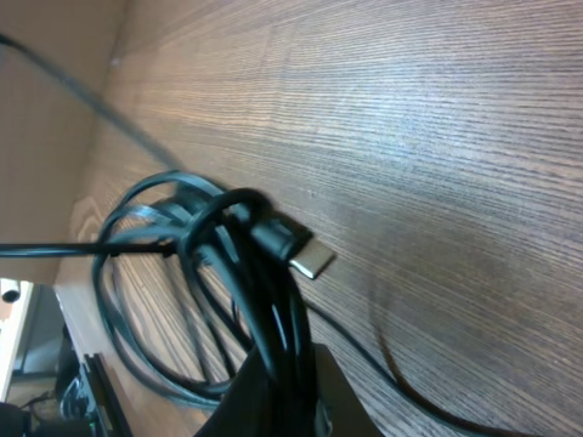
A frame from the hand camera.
The distance separating the surface at column 531, row 209 and the surface at column 484, row 193 is roughly 23 mm.
The surface at column 179, row 368 lies at a distance from the surface at column 252, row 393 of about 353 mm.
From the lens, the surface at column 531, row 209 is about 169 mm away.
The surface at column 334, row 304 lies at a distance from the surface at column 326, row 322 of about 13 mm.
Measured from the camera, the closer of the surface at column 334, row 304 and the surface at column 484, row 193 is the surface at column 484, row 193.
In the depth comparison of the surface at column 543, row 339 and the surface at column 326, row 322, the closer one is the surface at column 543, row 339.
Of the surface at column 252, row 393 and the surface at column 179, row 368, the one farther from the camera is the surface at column 179, row 368.
